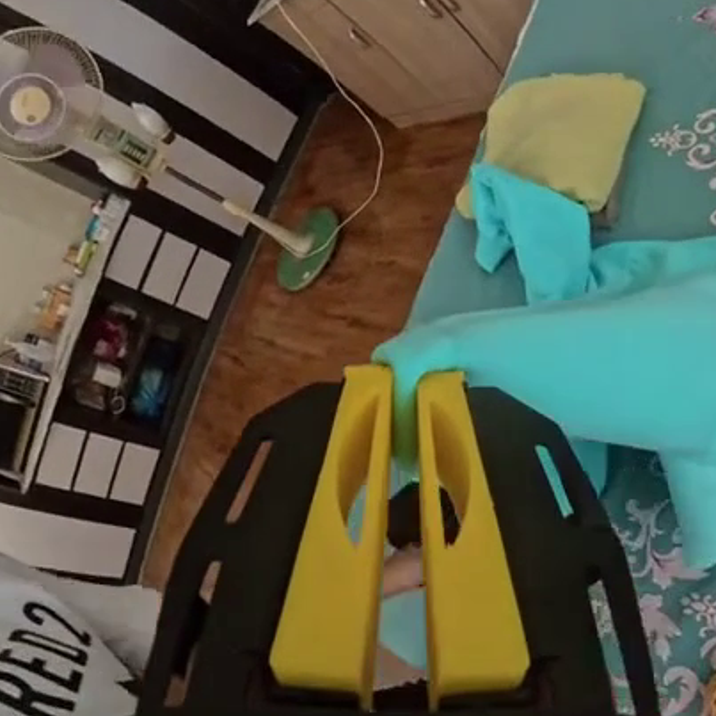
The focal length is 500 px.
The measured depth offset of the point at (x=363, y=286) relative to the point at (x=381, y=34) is sixty centimetres.
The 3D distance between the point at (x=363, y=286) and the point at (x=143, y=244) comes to one hundred seventy-one centimetres.
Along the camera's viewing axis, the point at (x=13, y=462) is three hundred six centimetres out.
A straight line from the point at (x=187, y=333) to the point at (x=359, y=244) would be one hundred sixty centimetres long.
